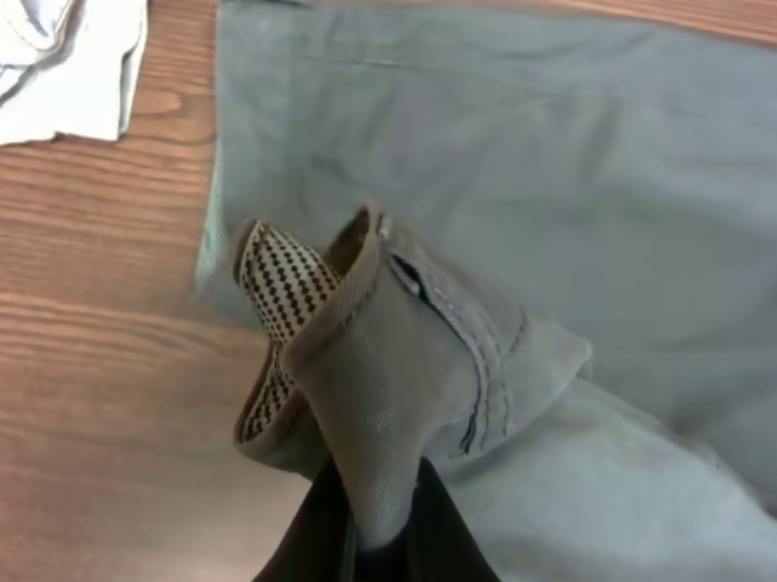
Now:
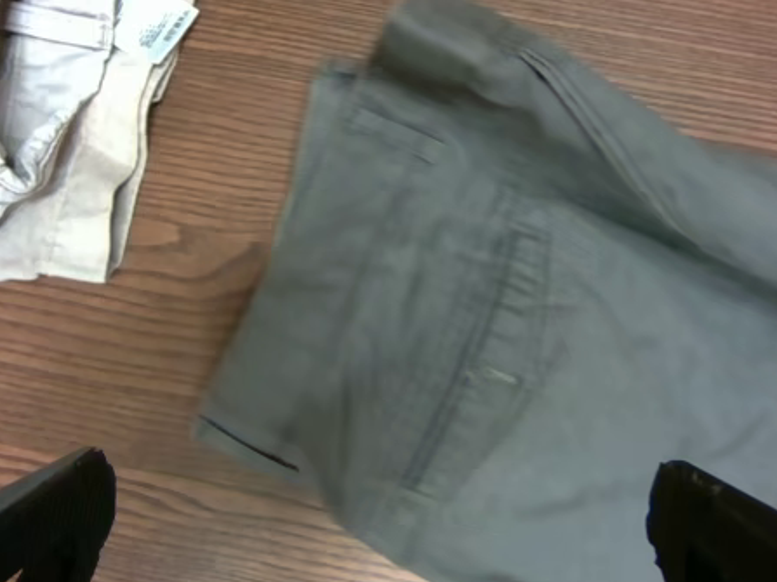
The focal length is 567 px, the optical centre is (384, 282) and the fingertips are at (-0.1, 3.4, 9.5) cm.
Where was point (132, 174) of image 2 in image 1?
[136, 45]
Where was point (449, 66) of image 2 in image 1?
out of view
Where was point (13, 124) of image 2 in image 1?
out of view
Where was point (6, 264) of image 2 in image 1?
[23, 126]
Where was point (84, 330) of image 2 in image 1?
[96, 190]
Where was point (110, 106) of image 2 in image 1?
out of view
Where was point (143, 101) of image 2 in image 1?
out of view
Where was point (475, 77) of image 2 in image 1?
out of view
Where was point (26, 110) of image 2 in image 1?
out of view
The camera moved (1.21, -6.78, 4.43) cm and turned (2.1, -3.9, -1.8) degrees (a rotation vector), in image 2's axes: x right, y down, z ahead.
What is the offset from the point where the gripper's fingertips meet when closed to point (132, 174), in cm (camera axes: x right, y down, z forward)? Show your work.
Same point in image 1: (136, 45)
Lens distortion: small
Without the rotation = (136, 45) rotated by (-2.1, 3.9, 1.8) degrees = (191, 68)
Parallax in y = 68 - 174 = -106 px
Pixels from centre = 68 - 282 = -214 px
Depth = (focal length * move down - pixels from centre * move ahead) / parallax = (567 * (-6.78) - (-214) * 4.43) / (-106) = (-3844.26 - (-948.02)) / (-106) = -2896.24 / (-106) = 27.3 cm
Right of the camera = (x - centre x) * depth / focal length = (132 - 384) * 27.3 / 567 = -12.1 cm
Down from the camera = (y - centre y) * depth / focal length = (174 - 282) * 27.3 / 567 = -5.2 cm
From the fingertips = (right, down, depth) - fingertips = (-12.1, -5.2, 27.3) - (-0.1, 3.4, 9.5) = (-12.0, -8.6, 17.8) cm
Would the fingertips close on that exact spot? no
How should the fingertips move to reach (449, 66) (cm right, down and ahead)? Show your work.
Same point in image 1: out of view, so can't triangulate
Depth ≈ 26.8 cm
Right of the camera = (x - centre x) * depth / focal length = (449 - 384) * 26.8 / 567 = 3.1 cm
Down from the camera = (y - centre y) * depth / focal length = (66 - 282) * 26.8 / 567 = -10.2 cm
From the fingertips = (right, down, depth) - fingertips = (3.1, -10.2, 26.8) - (-0.1, 3.4, 9.5) = (3.2, -13.6, 17.3) cm
Would the fingertips close on that exact spot? no
